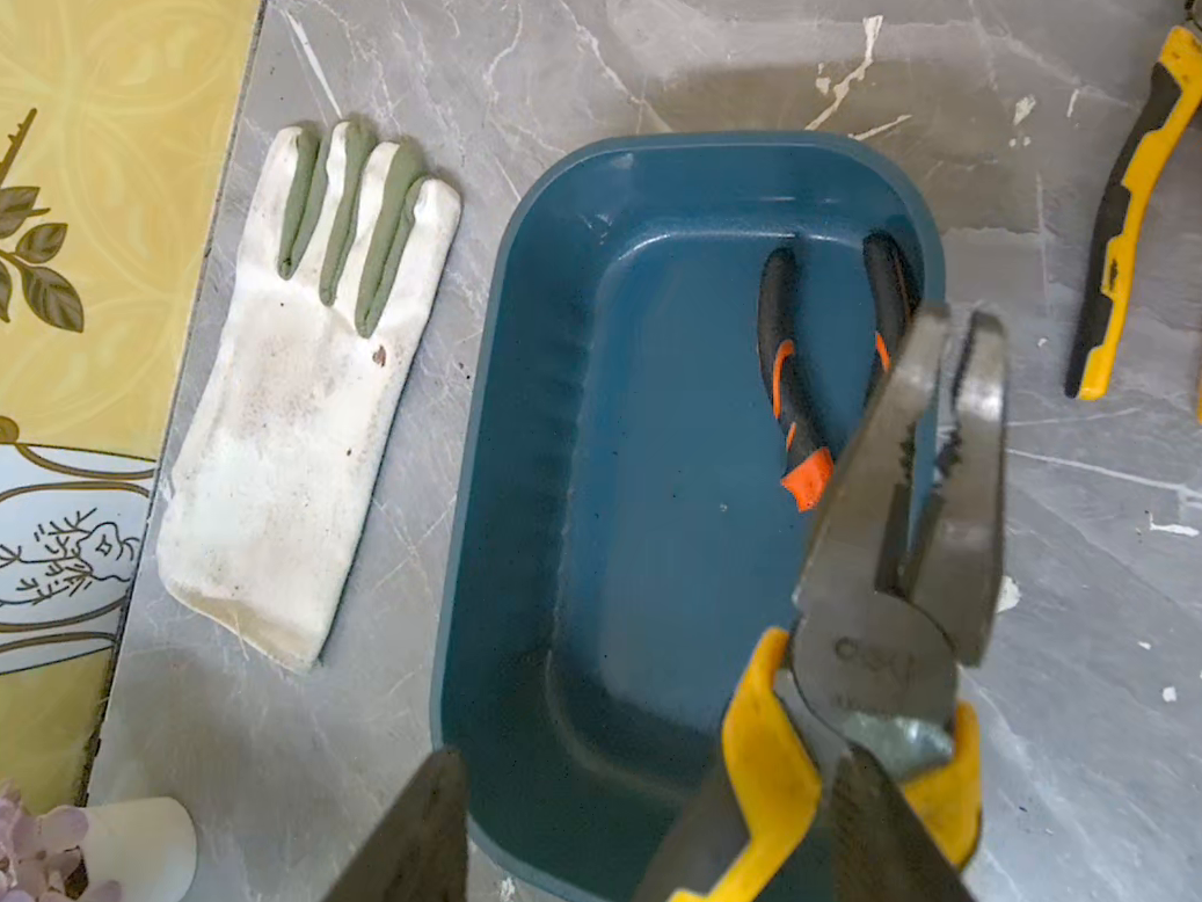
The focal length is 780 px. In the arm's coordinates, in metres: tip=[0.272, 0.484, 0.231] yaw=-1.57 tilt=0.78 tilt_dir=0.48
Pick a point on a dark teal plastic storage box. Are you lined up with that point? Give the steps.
Dark teal plastic storage box: at (519, 490)
Where the gripper would land if it went straight down: (880, 617)
Offset right in the picture ~ -0.132 m
Offset up in the picture ~ 0.042 m
Picture right, in the arm's axes = (cos(yaw), sin(yaw)) = (cos(-1.57), sin(-1.57)) = (0.001, -1.000)
Picture up, in the arm's axes = (-sin(yaw), cos(yaw)) = (1.000, 0.001)
Move = offset right * picture right + offset up * picture up = -0.132 * (0.001, -1.000) + 0.042 * (1.000, 0.001) = (0.042, 0.132) m
Target = tip + move = (0.272, 0.484) + (0.042, 0.132) = (0.314, 0.616) m
Length of the move = sqrt(0.042**2 + 0.132**2) = 0.139 m
Lined up (within 0.02 m)? 0.139 >= 0.02, so no
